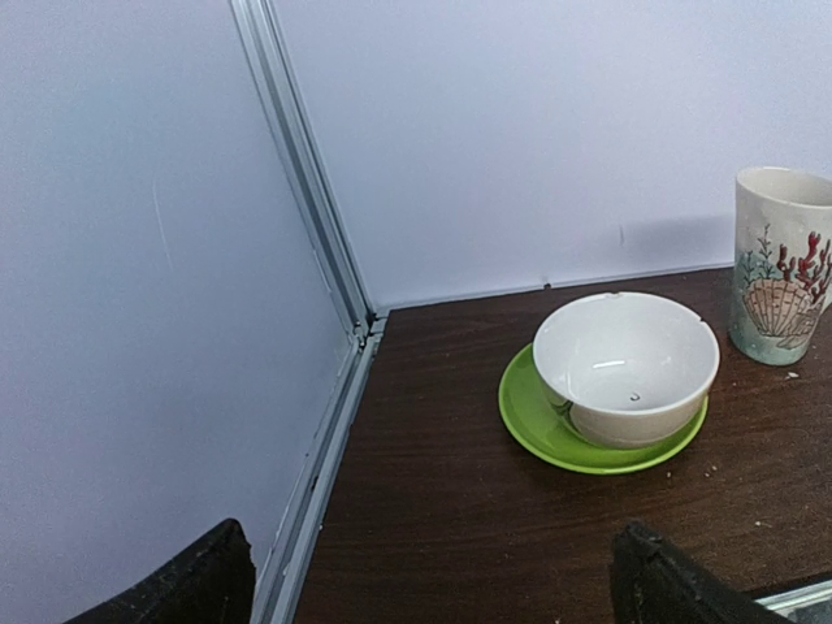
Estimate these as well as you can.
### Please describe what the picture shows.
The picture shows a white bowl resting on a green plate beside a mug decorated with a seashell and coral, all on a dark wooden surface enclosed by pale panels, with two black gripper fingers at the lower edge.

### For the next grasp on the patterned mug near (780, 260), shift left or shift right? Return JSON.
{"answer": "right"}

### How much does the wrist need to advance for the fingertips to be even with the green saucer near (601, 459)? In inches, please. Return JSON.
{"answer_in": 5.0}

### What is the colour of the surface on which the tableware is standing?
Dark brown

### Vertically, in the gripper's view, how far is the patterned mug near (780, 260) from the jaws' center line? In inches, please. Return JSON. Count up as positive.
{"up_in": 1.3}

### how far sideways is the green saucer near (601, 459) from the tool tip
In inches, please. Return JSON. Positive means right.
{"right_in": 4.1}

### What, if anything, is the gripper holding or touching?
The gripper is not holding or touching anything.

